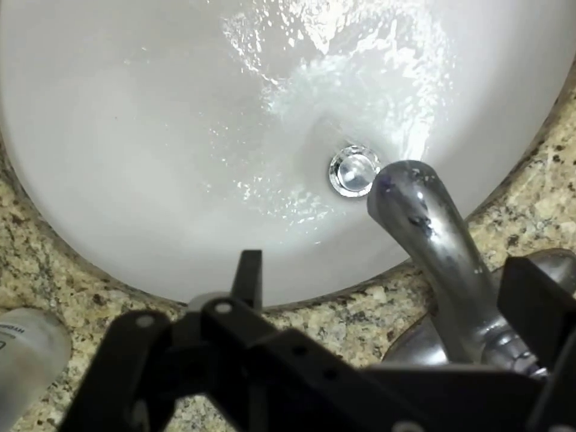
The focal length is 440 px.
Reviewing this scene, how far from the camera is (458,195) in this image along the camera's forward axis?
0.324 m

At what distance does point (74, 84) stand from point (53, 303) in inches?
6.29

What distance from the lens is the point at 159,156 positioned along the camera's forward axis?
36.0 centimetres

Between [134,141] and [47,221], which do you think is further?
[134,141]

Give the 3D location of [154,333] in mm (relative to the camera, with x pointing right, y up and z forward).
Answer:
(-31, -27, 102)

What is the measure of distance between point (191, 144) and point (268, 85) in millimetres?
78

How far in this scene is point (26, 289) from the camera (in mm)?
313

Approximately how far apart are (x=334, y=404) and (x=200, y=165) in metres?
0.307

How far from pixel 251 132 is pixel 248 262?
22.8 cm

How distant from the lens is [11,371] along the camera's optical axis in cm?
25.9

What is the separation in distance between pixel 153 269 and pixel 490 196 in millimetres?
252

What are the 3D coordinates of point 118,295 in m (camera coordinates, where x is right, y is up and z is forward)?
(-0.119, -0.056, 0.314)

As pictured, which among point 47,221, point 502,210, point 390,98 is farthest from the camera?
point 390,98

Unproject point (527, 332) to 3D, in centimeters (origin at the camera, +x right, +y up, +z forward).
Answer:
(7.8, -3.8, 14.0)

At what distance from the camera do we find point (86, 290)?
312 mm

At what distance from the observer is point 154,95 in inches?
13.87

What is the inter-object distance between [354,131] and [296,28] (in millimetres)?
90

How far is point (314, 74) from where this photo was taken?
0.343m

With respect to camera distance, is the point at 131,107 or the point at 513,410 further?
the point at 131,107

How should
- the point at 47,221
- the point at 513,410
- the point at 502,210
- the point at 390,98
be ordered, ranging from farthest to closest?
the point at 390,98, the point at 47,221, the point at 502,210, the point at 513,410

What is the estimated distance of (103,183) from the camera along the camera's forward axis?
13.49 inches

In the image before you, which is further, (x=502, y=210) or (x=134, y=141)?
(x=134, y=141)

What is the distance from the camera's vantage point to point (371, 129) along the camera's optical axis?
0.353 metres
